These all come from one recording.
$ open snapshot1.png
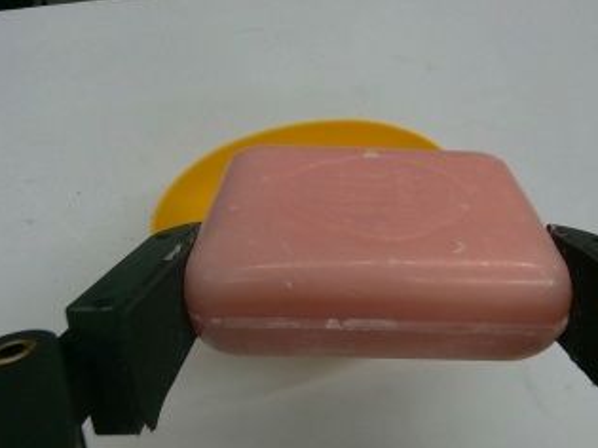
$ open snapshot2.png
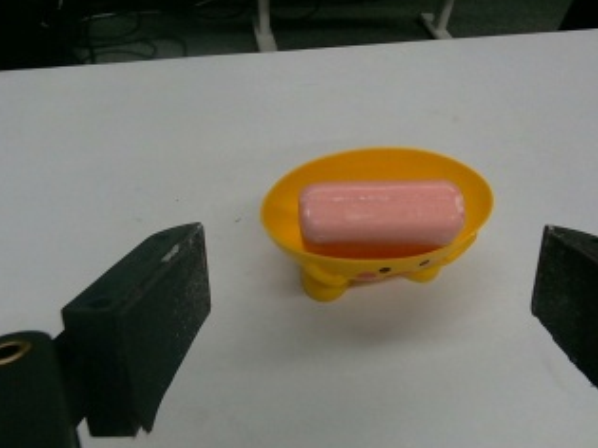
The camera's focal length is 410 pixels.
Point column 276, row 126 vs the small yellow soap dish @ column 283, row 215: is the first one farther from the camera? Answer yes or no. yes
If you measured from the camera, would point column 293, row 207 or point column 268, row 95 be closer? point column 293, row 207
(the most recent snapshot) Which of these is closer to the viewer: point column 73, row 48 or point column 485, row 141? point column 485, row 141
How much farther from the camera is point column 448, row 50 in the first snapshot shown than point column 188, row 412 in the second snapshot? 3.6 in
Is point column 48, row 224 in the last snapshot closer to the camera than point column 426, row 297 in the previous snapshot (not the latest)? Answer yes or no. no
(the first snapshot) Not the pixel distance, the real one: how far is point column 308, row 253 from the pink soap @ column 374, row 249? ~0.5 in
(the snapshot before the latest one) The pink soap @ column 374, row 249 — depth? ~3.0 in
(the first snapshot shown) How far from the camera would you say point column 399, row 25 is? ~12.1 in
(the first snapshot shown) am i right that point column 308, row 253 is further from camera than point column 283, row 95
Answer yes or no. no
